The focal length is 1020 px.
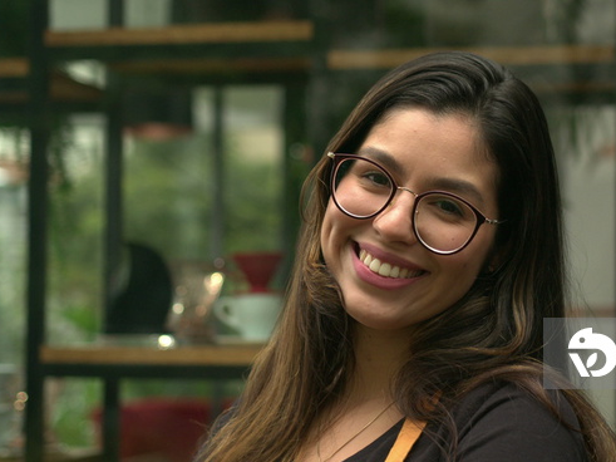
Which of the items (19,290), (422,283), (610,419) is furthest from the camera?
(19,290)

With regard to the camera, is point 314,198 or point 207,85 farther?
point 207,85

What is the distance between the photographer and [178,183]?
103 inches

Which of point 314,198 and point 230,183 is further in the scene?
point 230,183

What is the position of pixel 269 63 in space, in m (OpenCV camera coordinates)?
(-0.10, -0.42, 2.54)

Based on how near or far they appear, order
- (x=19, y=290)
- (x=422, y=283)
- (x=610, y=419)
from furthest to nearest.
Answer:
(x=19, y=290) > (x=610, y=419) > (x=422, y=283)

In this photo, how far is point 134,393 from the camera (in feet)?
8.63

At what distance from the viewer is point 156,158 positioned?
2.63 m

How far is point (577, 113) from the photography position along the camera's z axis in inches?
93.2

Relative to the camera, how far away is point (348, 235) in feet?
4.10

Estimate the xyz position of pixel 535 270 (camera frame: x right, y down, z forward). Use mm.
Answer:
(267, 47, 1193)

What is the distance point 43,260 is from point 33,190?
0.61ft

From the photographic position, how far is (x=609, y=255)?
7.73 ft

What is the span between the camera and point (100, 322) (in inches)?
104

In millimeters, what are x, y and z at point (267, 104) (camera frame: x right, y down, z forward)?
(-100, -313, 2542)

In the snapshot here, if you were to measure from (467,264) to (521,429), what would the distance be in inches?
9.0

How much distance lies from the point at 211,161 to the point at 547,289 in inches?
59.7

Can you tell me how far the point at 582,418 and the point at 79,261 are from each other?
5.87ft

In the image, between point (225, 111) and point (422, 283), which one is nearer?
point (422, 283)

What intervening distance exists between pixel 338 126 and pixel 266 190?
244 millimetres

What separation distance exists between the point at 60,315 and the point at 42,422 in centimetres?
28

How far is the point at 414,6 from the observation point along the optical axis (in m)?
2.44

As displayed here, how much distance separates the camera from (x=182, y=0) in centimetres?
260
